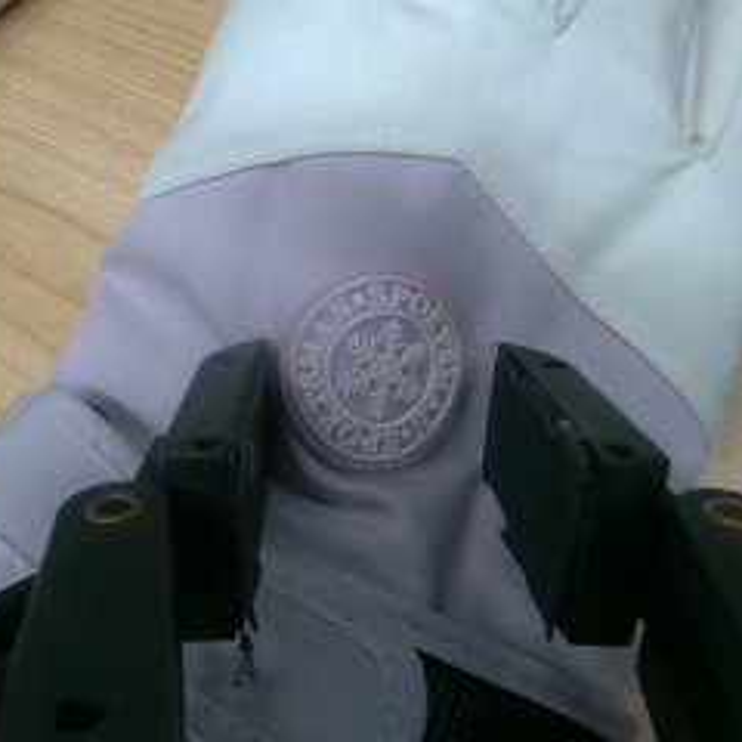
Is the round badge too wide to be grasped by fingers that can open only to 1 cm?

Yes.

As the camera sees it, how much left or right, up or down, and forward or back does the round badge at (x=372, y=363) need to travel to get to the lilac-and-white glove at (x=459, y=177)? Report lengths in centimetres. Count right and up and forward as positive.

[+1.3, +2.7, +0.3]

